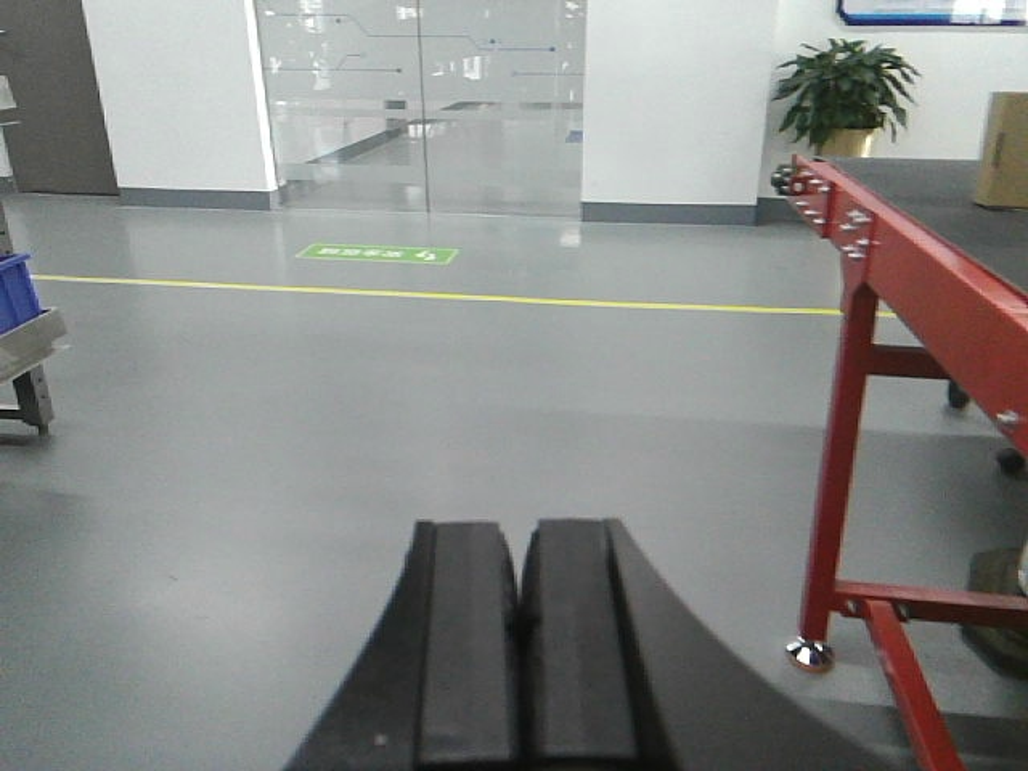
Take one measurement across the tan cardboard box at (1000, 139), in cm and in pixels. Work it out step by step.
Physical span: about 16.3 cm
Endpoints: (1000, 92), (1000, 206)
Span in pixels = 206 - 92 = 114 px
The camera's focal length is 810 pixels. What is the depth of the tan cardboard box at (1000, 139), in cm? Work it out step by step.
Depth = focal length * physical span / span in pixels = 810 * 16.3 / 114 = 115.8 cm
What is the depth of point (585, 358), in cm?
259.3
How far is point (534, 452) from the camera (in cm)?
203.0
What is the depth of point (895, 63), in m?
3.923
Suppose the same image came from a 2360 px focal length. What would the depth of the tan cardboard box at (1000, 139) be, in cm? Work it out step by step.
Depth = focal length * physical span / span in pixels = 2360 * 16.3 / 114 = 337.4 cm
